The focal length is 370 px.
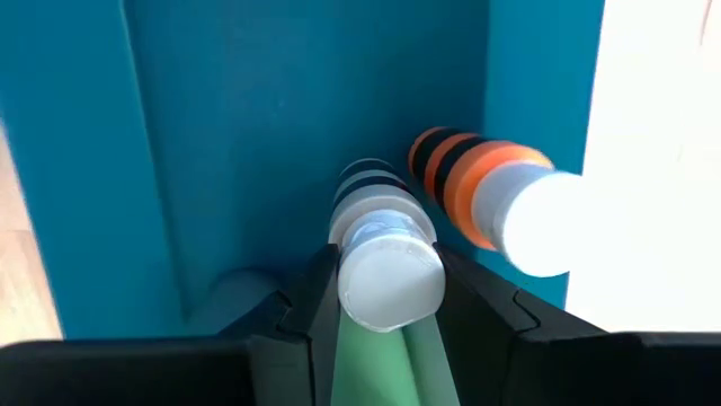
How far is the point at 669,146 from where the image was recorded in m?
0.191

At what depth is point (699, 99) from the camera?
18.5 centimetres

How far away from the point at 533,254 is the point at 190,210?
163 mm

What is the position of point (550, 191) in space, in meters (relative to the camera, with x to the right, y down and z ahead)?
(0.045, -0.002, 0.085)

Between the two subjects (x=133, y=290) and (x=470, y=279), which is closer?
(x=470, y=279)

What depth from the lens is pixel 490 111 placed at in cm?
17.7

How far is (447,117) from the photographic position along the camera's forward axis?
0.593 feet

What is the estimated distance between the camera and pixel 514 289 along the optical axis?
3.01 inches

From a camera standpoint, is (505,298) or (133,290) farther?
(133,290)

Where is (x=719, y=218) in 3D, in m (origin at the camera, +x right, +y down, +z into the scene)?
(0.201, 0.010, 0.203)

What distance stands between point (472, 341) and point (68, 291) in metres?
0.139

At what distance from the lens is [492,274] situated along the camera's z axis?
0.276 ft

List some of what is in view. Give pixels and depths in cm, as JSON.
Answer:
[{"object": "white-capped paint bottle", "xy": [372, 192], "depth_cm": 11.8}]

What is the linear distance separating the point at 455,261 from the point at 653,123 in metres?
0.169

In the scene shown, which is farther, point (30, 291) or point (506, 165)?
point (30, 291)

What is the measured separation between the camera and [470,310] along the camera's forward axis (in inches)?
3.09

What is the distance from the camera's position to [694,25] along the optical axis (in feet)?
0.576

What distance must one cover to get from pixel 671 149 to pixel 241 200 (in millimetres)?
227
